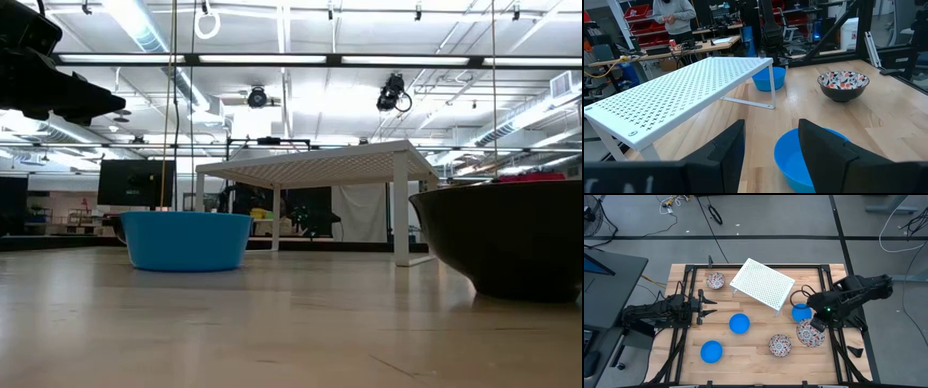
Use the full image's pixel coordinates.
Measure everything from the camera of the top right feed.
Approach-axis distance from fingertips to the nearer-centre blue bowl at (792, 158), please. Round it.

around 15 cm

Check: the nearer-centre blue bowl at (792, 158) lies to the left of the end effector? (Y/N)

N

